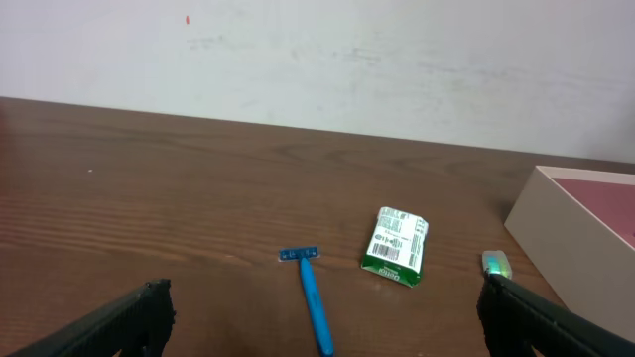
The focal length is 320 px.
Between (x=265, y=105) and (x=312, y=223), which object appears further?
(x=265, y=105)

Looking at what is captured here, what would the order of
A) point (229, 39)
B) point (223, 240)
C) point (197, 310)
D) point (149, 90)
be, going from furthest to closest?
point (149, 90) → point (229, 39) → point (223, 240) → point (197, 310)

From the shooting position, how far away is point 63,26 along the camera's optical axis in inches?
20.67

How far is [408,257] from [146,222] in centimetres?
28.2

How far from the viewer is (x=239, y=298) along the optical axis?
284 millimetres

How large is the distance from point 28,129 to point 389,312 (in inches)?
23.45

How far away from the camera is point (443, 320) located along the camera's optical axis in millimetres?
289

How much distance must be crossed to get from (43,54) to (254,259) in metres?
0.551

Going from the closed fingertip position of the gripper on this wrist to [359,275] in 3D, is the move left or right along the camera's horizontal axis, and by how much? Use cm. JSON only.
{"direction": "right", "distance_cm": 4.0}

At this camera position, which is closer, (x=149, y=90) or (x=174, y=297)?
(x=174, y=297)

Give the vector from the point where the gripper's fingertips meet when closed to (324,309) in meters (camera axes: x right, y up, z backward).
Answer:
(0.005, -0.082, -0.190)

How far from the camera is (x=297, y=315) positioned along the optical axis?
0.908 feet

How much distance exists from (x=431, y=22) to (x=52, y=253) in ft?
1.934

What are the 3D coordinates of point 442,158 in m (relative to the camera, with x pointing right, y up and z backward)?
(0.219, 0.038, -0.580)

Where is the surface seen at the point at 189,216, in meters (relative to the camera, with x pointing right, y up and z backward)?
(-0.151, -0.043, -0.370)

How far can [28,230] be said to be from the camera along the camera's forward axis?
1.066 feet

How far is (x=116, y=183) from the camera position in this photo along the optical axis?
40.7cm

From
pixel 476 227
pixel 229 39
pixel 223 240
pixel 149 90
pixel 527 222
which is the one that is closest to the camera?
pixel 223 240

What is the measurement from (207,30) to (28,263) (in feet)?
1.346

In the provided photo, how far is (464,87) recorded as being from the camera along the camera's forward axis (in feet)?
1.911

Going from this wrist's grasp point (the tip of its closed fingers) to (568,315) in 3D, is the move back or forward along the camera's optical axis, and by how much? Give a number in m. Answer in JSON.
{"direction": "back", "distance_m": 0.026}

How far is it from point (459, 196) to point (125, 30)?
1.959ft

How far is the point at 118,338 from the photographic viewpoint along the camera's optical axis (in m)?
0.071

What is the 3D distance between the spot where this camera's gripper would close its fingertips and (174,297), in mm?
233

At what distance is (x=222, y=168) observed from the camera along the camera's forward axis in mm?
466

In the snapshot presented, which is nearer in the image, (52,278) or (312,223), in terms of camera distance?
(52,278)

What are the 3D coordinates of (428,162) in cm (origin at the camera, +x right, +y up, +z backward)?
(18.7, 3.0, -56.1)
